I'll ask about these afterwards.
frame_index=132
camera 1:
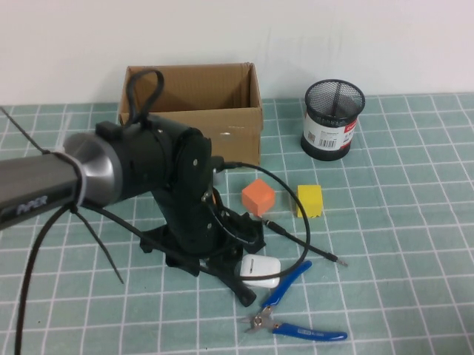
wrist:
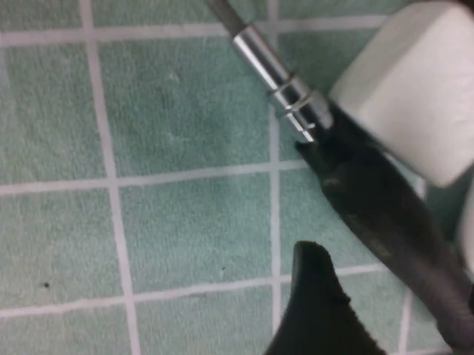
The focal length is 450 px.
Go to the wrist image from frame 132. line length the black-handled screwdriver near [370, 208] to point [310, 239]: 27 millimeters
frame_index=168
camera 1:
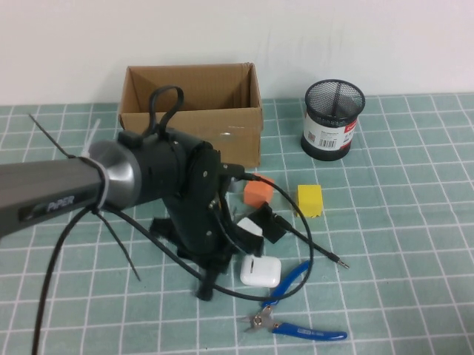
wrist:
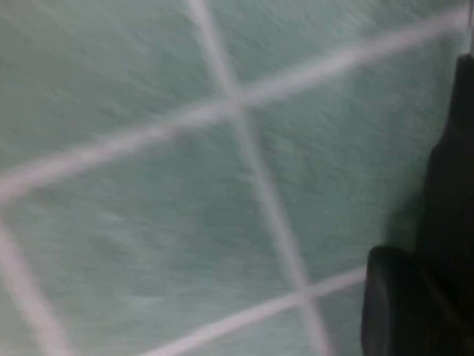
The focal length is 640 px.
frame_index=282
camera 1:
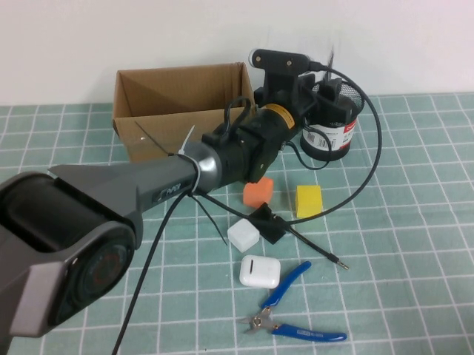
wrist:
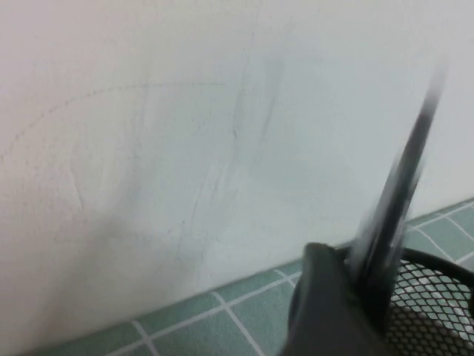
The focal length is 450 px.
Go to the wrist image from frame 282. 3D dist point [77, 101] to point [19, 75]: 25 millimeters
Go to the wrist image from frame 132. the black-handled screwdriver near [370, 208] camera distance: 125 millimeters
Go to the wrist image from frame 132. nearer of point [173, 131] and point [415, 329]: point [173, 131]
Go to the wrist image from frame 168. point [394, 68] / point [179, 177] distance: 43 millimeters
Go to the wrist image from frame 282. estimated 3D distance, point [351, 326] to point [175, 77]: 169 millimeters
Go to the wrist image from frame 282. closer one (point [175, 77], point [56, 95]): point [56, 95]
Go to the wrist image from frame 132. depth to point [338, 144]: 125 millimeters
